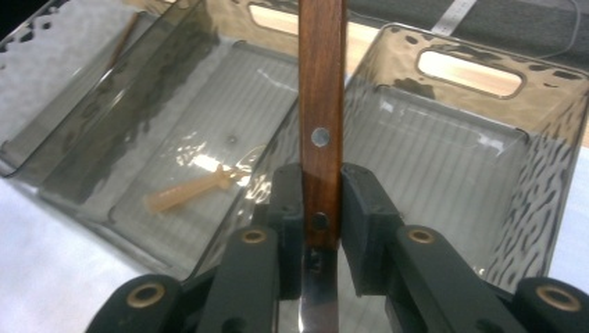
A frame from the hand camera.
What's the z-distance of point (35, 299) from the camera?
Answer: About 27.4 cm.
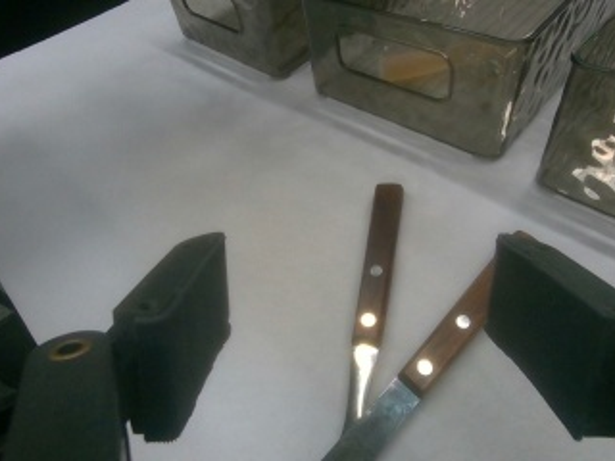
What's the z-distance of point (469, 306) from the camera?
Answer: About 18.6 cm.
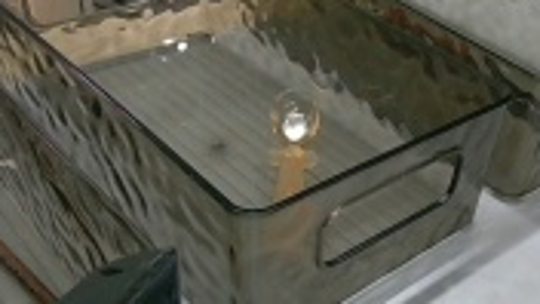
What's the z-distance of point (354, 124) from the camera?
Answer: About 40.0 cm.
